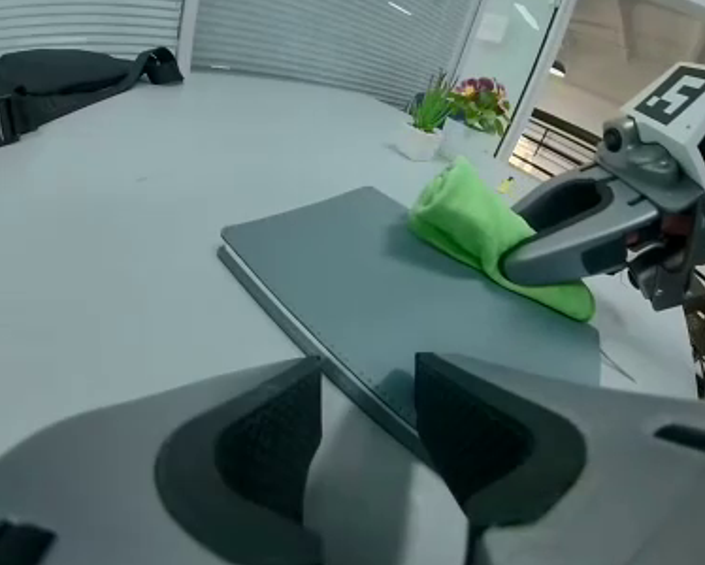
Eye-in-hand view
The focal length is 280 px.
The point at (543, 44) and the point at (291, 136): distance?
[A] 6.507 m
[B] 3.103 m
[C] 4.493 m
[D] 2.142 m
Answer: [D]
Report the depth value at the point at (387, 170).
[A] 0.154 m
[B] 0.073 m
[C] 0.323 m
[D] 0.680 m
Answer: [C]
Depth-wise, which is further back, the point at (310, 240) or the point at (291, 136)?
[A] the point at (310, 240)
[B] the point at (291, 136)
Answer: [B]
